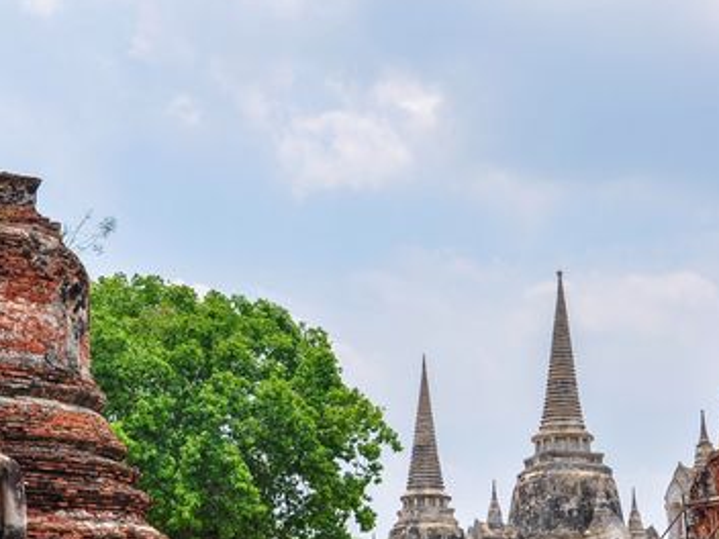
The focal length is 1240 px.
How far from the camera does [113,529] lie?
12.1 metres

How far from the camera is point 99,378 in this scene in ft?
71.8

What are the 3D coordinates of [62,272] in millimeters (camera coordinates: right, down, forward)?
(-3362, 30, 13830)

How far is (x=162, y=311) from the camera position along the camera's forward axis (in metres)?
24.4

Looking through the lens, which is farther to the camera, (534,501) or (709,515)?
(534,501)

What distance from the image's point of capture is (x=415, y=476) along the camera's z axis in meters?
56.1

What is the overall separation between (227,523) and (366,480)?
3377mm

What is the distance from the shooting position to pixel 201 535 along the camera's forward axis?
2170cm

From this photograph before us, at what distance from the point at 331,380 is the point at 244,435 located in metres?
2.99

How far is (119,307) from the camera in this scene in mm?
24676

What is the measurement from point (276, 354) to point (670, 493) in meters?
42.4

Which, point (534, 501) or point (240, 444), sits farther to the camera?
point (534, 501)

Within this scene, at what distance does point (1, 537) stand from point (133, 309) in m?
16.4

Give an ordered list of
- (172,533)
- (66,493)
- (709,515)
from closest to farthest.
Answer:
(66,493), (709,515), (172,533)

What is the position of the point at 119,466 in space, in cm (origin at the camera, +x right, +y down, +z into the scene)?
(-255, 210, 1294)

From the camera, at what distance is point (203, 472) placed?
833 inches

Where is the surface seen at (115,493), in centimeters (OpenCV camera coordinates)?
(-250, 229, 1243)

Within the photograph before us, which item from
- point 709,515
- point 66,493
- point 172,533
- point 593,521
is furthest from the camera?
point 593,521

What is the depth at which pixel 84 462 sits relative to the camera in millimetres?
12380

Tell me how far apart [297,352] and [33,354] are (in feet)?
37.6

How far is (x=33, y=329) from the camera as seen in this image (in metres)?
13.2

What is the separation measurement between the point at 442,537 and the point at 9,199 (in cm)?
4138

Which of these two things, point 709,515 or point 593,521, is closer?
point 709,515
